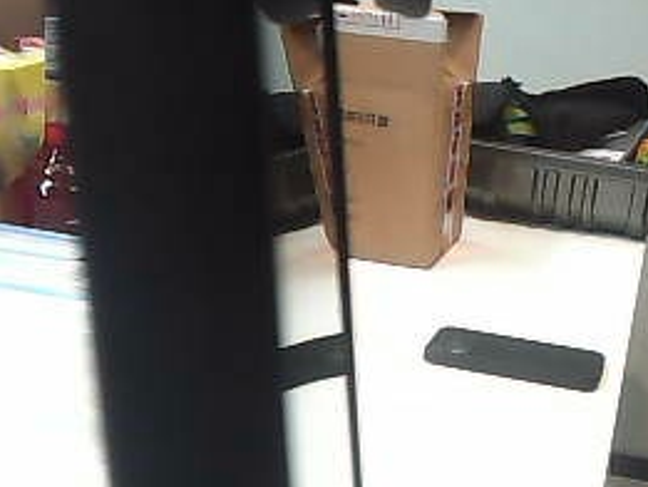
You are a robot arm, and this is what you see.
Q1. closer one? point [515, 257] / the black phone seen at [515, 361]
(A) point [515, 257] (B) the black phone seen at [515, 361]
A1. (B)

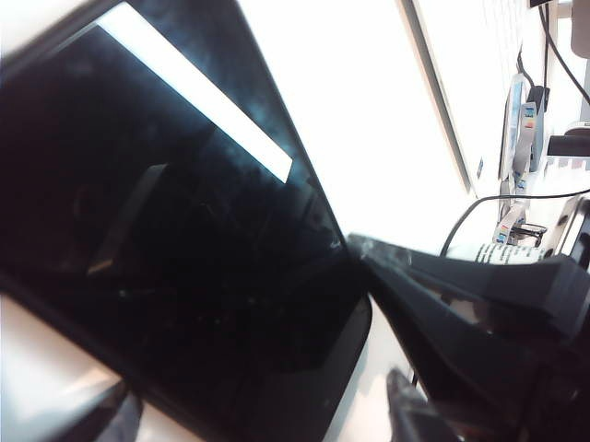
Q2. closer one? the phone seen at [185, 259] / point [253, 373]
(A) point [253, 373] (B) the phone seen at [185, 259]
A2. (B)

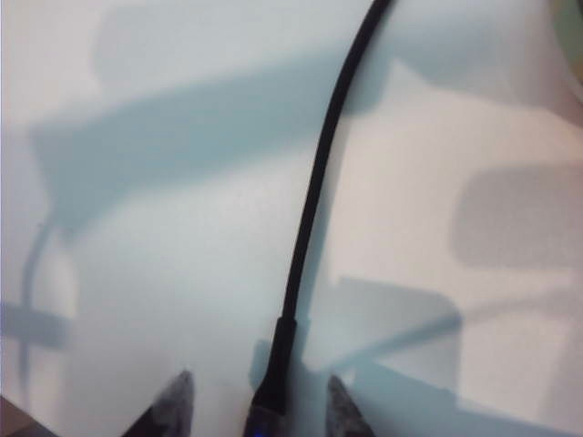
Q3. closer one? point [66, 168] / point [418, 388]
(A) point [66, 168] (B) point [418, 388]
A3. (B)

